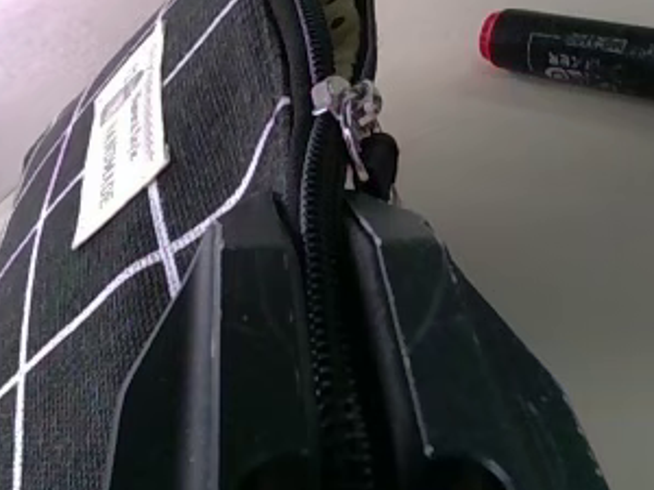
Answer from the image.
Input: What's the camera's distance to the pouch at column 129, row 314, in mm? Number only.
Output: 123
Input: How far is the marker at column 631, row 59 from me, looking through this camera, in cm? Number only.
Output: 23.2
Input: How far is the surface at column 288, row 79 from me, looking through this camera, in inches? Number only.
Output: 4.8
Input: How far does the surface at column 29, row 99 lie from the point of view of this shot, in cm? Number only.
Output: 32.9
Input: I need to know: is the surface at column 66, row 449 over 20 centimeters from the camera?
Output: no
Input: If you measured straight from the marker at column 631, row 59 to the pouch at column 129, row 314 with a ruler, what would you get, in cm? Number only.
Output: 16.4
